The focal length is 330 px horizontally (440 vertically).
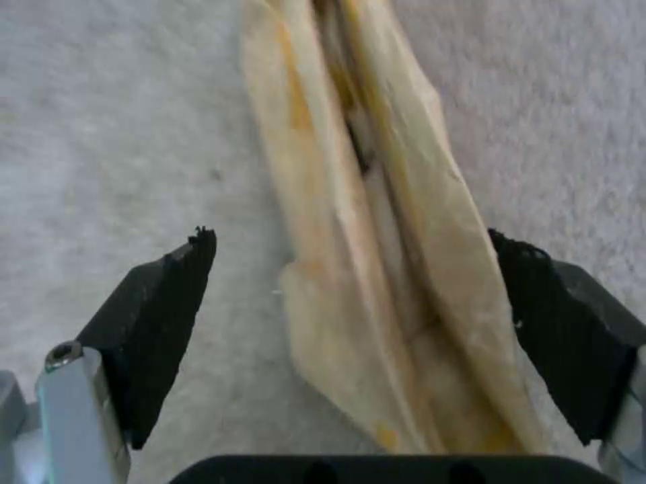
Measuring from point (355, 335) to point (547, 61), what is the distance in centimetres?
13.3

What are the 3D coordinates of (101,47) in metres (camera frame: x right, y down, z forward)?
(-0.114, -0.075, 0.166)

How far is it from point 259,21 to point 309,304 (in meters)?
0.096

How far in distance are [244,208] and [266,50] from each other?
0.054 metres

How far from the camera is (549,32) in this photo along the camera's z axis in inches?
6.04

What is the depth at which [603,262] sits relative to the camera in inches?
5.66

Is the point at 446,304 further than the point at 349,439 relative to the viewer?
No

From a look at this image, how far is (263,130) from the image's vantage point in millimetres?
148

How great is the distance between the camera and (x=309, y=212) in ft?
0.445

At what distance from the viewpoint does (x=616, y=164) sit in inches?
5.78

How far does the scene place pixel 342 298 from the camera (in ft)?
0.408

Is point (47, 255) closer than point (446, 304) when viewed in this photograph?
No

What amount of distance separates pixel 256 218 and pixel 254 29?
0.210ft

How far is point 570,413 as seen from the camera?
87 mm

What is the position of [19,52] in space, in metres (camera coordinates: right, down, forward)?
(-0.157, -0.074, 0.169)

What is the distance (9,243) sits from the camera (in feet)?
0.527
